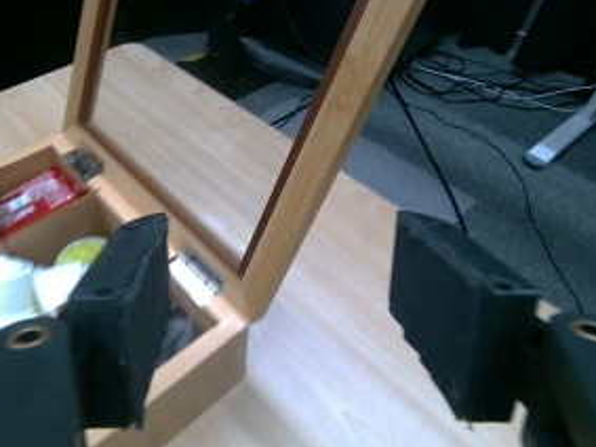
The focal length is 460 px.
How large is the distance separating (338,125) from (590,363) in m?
0.160

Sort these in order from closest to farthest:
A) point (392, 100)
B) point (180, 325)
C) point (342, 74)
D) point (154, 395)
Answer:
point (342, 74)
point (154, 395)
point (180, 325)
point (392, 100)

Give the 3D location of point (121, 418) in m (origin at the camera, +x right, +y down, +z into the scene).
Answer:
(-0.028, 0.031, 0.071)

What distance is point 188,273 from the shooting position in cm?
27.8

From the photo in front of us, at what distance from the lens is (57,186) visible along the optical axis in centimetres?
33.0

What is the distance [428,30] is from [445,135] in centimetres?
48.7

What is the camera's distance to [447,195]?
141.8 centimetres

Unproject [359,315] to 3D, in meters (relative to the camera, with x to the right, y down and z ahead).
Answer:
(0.045, 0.070, 0.359)

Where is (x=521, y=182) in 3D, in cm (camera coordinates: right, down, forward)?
(67.9, -12.8, 149.1)

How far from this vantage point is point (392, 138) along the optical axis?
61.93 inches

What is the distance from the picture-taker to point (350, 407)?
31.2 cm

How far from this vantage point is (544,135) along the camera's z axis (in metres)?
1.669

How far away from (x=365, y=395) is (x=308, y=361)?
0.142ft

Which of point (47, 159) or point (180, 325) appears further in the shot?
point (47, 159)

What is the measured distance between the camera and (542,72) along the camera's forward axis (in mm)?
1944

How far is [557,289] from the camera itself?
1.231m

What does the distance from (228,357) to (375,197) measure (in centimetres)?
23.5

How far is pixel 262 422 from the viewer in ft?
0.974

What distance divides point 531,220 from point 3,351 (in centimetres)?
150.4

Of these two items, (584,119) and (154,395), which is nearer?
(154,395)

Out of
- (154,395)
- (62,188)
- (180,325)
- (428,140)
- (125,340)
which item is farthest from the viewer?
(428,140)

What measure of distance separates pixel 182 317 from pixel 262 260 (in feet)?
0.231

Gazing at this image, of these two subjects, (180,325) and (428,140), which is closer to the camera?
(180,325)
